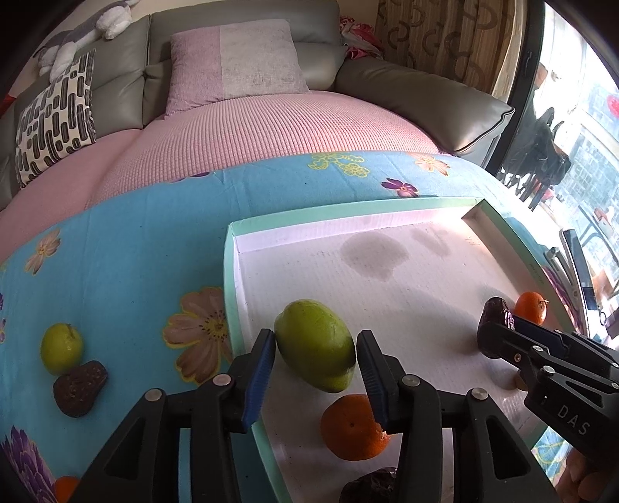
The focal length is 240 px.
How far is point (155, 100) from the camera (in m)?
0.50
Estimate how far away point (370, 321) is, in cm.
15.5
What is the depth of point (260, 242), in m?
0.18
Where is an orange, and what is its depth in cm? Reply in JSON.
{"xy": [351, 433], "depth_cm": 8.8}
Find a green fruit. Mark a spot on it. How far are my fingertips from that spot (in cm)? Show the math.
Where the fingertips would meet: at (313, 334), depth ~ 13.1 cm
Green fruit: at (314, 341), depth ~ 10.4 cm
Ahead = object depth - fingertip depth = 10.4 - 13.1 = -2.7 cm
Right of the fingertips ~ 0.1 cm
Down from the fingertips ~ -0.4 cm
Distance = sqrt(ahead**2 + right**2 + down**2) = sqrt((-2.7)**2 + 0.1**2 + (-0.4)**2) = 2.7 cm
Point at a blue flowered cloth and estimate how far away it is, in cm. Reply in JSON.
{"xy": [132, 269], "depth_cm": 16.3}
